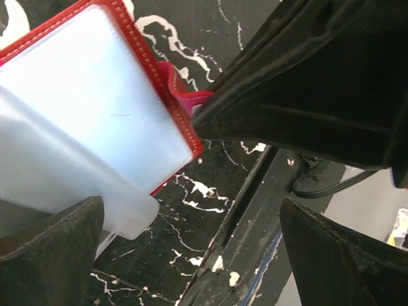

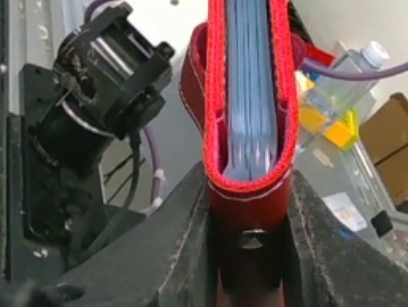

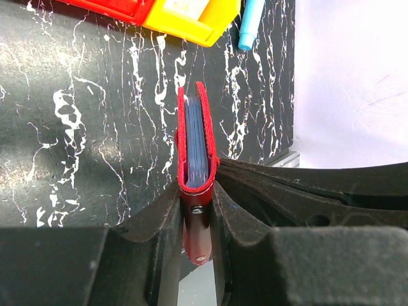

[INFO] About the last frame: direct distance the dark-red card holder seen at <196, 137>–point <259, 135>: 47 cm
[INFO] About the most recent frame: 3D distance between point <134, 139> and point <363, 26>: 56 cm
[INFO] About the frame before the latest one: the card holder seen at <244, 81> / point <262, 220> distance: 3 cm
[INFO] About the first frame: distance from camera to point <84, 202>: 13 cm
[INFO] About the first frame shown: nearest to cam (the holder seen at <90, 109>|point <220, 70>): the holder seen at <90, 109>
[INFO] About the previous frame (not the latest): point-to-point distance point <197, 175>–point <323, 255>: 5 cm
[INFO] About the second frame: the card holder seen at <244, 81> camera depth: 12 cm
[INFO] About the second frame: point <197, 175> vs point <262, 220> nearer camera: point <262, 220>
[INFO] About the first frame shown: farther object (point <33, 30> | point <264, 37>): point <33, 30>
